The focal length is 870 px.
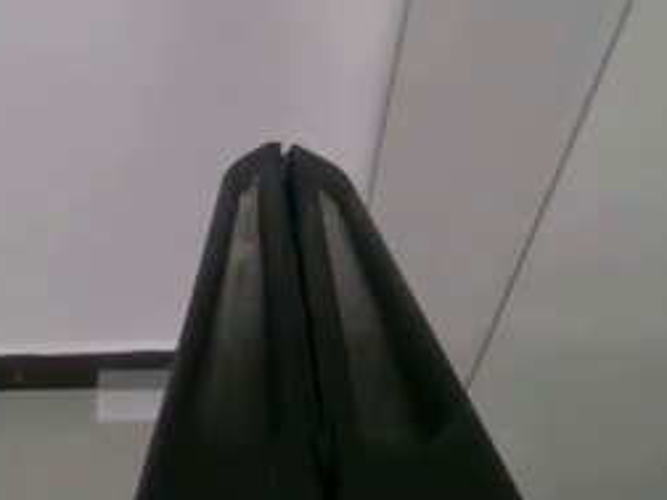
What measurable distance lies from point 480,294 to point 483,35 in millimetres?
174

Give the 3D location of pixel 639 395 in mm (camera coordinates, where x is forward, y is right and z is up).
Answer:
(708, 232, -112)

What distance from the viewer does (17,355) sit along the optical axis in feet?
3.34

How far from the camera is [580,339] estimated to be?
63.0 cm

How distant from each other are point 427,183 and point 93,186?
1.129ft

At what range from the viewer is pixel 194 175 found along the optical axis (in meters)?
0.85

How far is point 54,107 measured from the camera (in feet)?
2.50

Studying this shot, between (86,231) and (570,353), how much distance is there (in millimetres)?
507

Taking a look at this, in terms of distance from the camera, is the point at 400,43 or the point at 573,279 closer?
the point at 573,279

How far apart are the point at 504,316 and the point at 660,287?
4.04 inches

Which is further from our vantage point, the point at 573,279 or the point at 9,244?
the point at 9,244

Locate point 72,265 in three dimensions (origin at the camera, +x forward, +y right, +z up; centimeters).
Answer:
(92.6, -29.3, -1.8)

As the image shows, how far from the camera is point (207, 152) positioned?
831mm

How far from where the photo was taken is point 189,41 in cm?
73.4

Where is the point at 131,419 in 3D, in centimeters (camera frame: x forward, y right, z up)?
(106.7, -25.9, -21.4)

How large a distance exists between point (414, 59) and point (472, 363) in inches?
10.11

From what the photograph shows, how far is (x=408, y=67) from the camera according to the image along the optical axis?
2.423ft

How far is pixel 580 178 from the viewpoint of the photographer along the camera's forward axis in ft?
1.62

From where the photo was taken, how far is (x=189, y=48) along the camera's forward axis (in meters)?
0.74

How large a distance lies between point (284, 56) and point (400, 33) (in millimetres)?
104
